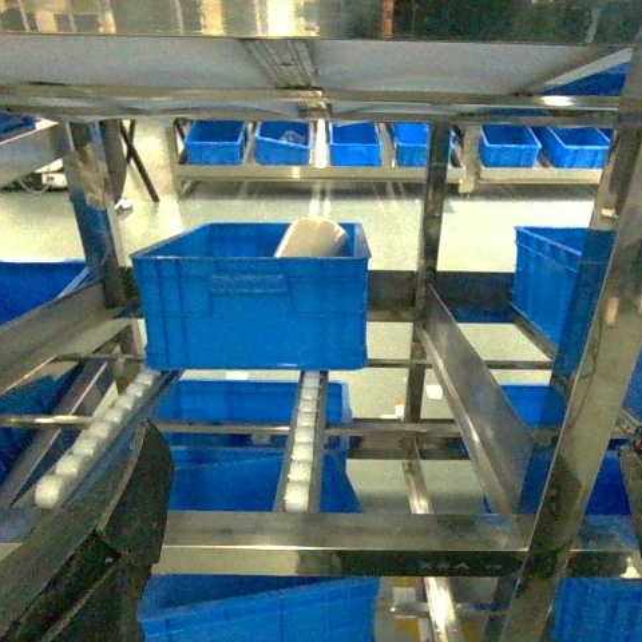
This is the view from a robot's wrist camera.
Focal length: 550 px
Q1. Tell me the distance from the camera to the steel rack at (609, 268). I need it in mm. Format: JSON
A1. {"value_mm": 325}

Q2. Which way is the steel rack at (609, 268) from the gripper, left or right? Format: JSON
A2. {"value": "right"}

